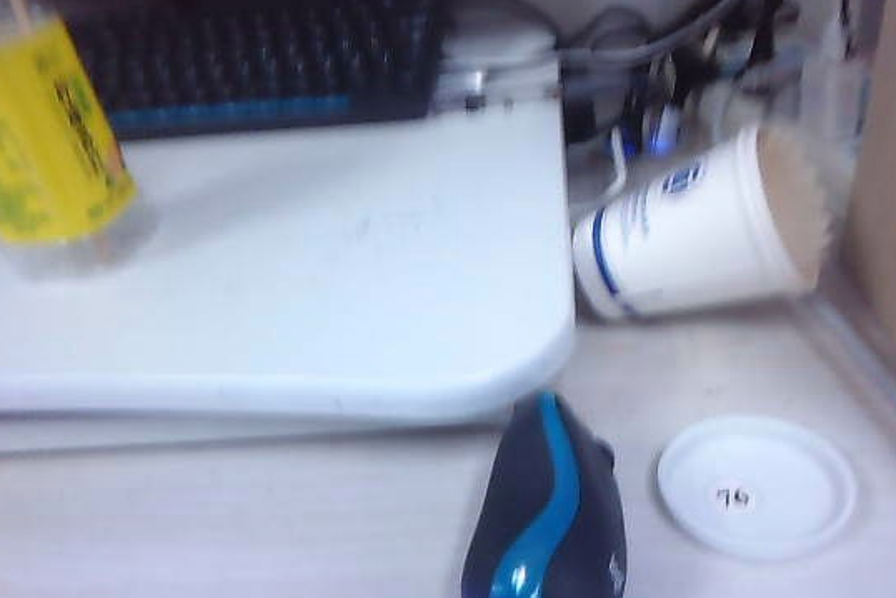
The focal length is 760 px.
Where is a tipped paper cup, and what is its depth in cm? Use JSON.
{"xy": [706, 237], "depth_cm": 31.1}
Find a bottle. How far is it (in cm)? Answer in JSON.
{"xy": [32, 139], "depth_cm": 31.5}
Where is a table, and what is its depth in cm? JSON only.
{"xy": [207, 587], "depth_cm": 27.8}
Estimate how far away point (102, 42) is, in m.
0.553
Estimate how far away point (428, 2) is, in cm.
51.8
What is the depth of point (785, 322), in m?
0.359
